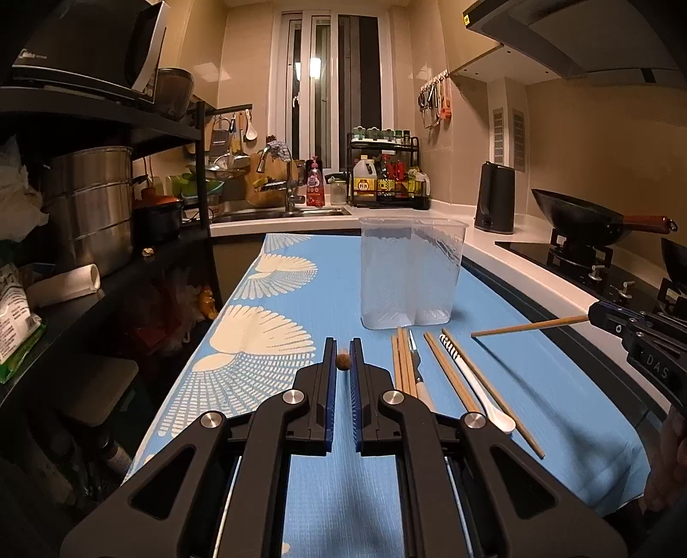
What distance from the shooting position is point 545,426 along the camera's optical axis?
0.180 metres

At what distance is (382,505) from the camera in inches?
5.48

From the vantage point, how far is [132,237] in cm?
53.2

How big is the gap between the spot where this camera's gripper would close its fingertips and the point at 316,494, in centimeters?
13.0

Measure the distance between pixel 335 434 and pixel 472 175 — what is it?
122.5cm

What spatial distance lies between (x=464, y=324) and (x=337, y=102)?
1552 mm

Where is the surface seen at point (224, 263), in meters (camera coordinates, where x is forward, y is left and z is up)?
(0.978, 0.478, 0.064)

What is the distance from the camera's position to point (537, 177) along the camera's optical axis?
0.898 metres

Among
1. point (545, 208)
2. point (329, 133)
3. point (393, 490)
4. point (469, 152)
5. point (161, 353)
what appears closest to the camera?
point (393, 490)

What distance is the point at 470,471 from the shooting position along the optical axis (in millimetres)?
48

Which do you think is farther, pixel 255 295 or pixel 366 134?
pixel 366 134

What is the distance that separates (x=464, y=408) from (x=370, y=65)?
183.9 centimetres

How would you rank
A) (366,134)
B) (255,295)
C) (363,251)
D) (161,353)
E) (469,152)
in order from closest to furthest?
(363,251)
(255,295)
(161,353)
(469,152)
(366,134)

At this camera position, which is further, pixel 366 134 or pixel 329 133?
pixel 329 133

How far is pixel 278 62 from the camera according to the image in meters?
1.205

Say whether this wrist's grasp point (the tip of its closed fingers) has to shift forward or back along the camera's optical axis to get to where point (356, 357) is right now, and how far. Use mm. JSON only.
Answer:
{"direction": "back", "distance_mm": 26}

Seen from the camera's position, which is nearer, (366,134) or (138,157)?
(138,157)

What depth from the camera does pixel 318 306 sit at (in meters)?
0.440

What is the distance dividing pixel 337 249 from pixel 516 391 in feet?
1.855

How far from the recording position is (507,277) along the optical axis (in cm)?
48.5

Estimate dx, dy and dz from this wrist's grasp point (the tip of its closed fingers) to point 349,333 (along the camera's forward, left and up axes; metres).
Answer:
(0.239, -0.008, -0.042)

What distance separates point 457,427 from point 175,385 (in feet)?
0.992

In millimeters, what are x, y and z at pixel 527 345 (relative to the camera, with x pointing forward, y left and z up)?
(310, -270, -97)

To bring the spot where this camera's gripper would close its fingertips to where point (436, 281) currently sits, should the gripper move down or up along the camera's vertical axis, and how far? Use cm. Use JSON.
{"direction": "up", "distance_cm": 3.1}

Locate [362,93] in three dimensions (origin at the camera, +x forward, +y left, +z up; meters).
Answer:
(1.358, -0.116, 1.168)

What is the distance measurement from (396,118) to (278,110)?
73.6 cm

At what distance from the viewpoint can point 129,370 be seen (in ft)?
1.488
